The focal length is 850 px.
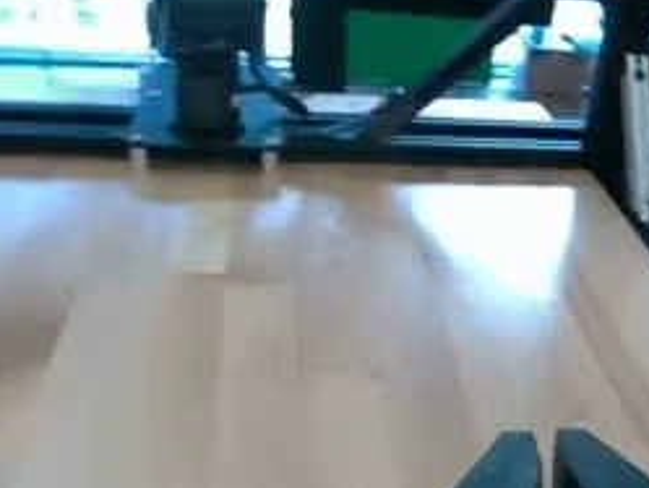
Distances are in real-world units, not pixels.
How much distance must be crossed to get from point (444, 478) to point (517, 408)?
7.7 cm

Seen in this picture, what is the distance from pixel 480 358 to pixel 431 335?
0.039m

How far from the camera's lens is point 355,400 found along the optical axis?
0.488 meters

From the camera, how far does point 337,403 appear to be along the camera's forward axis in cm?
48.6

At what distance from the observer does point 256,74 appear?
775mm

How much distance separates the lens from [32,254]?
62.3 centimetres

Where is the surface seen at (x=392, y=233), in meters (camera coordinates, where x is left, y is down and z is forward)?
(-0.056, -0.008, 0.673)

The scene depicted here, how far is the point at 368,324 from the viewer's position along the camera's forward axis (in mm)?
558

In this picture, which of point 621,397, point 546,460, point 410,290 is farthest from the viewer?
point 410,290

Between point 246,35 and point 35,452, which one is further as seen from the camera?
point 246,35

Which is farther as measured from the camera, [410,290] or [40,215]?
[40,215]

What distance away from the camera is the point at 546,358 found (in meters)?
0.529

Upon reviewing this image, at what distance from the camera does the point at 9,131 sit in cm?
78.0

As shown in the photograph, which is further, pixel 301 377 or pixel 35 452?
pixel 301 377

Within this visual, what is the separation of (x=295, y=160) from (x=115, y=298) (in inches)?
10.26

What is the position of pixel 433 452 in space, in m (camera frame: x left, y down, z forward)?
(-0.060, 0.114, 0.450)

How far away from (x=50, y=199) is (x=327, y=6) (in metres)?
0.700

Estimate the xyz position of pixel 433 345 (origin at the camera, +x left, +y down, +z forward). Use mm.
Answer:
(-72, 66, 538)

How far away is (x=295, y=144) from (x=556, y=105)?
324mm

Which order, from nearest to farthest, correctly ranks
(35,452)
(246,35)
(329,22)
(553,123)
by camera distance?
(35,452) < (246,35) < (553,123) < (329,22)

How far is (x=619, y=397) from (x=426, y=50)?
2.991 ft

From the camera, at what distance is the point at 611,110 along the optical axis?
773 mm

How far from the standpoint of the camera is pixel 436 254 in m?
0.645
